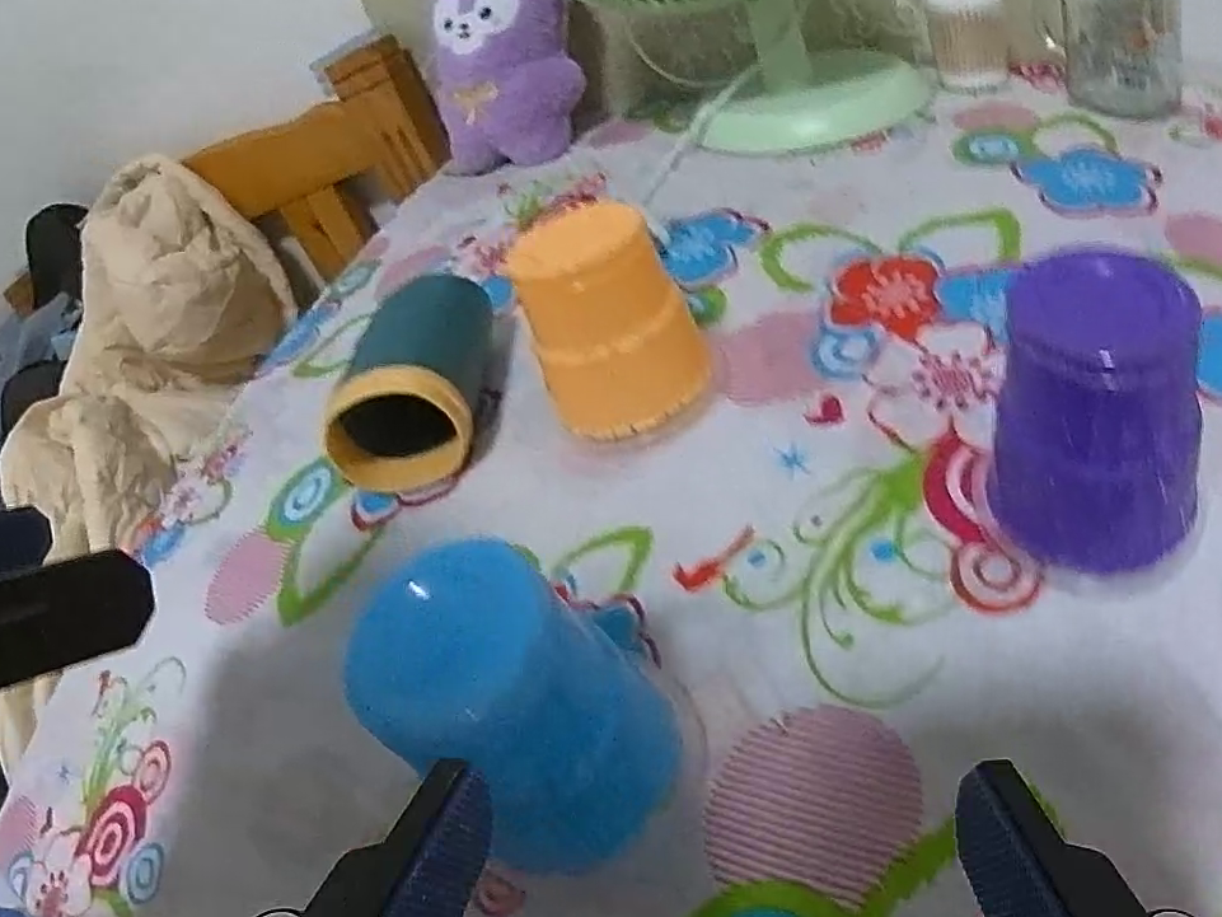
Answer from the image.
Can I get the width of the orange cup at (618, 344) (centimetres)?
Around 5.8 cm
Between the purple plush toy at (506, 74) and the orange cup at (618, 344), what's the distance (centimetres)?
Around 40.4 cm
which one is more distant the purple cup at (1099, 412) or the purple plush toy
The purple plush toy
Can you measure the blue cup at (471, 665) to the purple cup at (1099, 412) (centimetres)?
Around 15.4 cm
